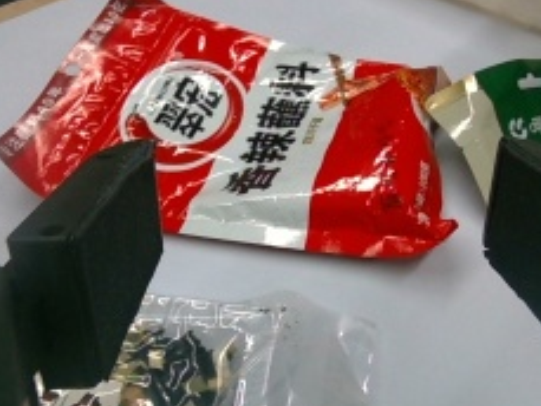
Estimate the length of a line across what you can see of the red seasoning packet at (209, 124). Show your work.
Physical size ≈ 21.0 cm
Endpoints: (50, 81), (439, 188)
Size in pixels = √((439 - 50)² + (188 - 81)²) = 403 px
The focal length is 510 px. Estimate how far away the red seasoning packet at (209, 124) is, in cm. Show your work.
Distance from the camera = focal length · physical size / size in pixels = 510 · 21.0 / 403 = 26.6 cm
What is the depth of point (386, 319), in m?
0.205
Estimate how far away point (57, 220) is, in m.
0.076
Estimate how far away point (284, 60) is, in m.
0.313
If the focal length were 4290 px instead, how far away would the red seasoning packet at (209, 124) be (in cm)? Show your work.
Distance from the camera = focal length · physical size / size in pixels = 4290 · 21.0 / 403 = 223.5 cm
